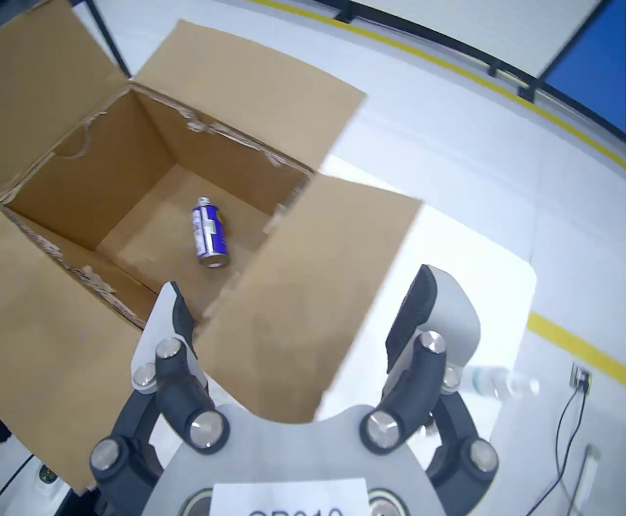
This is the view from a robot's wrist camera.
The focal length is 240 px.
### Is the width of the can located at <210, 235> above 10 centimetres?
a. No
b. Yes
a. No

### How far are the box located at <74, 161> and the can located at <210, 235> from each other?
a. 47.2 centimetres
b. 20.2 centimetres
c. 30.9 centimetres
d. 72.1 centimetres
b. 20.2 centimetres

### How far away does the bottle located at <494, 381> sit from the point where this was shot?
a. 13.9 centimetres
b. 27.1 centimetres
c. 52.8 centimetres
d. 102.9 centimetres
b. 27.1 centimetres

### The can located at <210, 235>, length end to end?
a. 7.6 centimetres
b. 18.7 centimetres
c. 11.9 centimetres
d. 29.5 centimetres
c. 11.9 centimetres

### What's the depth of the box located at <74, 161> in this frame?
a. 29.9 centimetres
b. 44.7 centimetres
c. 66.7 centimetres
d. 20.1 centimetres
a. 29.9 centimetres

